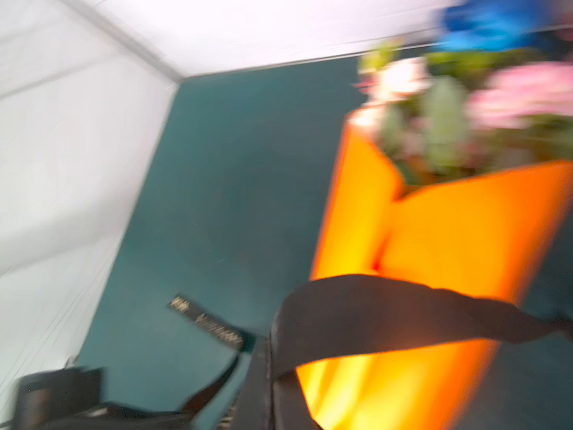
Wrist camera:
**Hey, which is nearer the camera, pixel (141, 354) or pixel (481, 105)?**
Pixel (481, 105), it seems.

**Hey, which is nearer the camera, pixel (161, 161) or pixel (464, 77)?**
Pixel (464, 77), it seems.

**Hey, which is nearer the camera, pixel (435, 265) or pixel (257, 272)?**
Pixel (435, 265), it seems.

